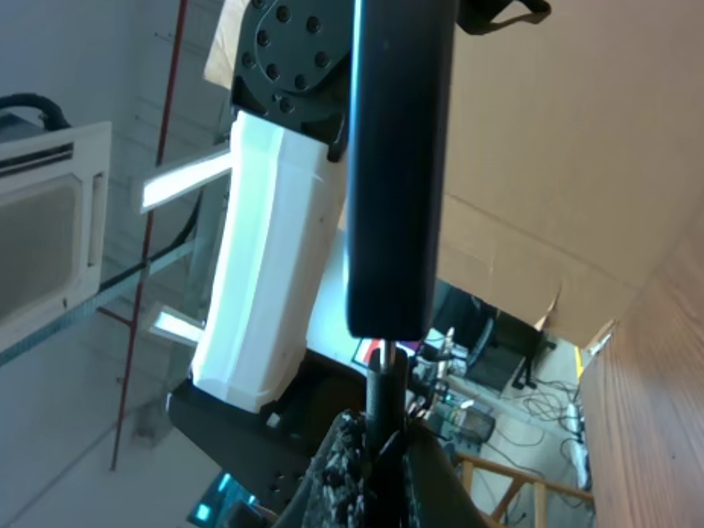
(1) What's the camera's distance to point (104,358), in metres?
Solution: The camera is 4.350 metres from point (104,358).
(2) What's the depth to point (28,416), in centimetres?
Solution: About 378.0 centimetres from the camera.
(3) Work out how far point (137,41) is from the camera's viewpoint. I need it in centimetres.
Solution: I'd estimate 324.5 centimetres.
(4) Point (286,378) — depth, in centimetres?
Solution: It's 32.0 centimetres away.
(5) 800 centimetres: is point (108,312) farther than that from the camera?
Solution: no
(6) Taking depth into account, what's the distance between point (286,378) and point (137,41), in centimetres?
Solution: 353.5 centimetres
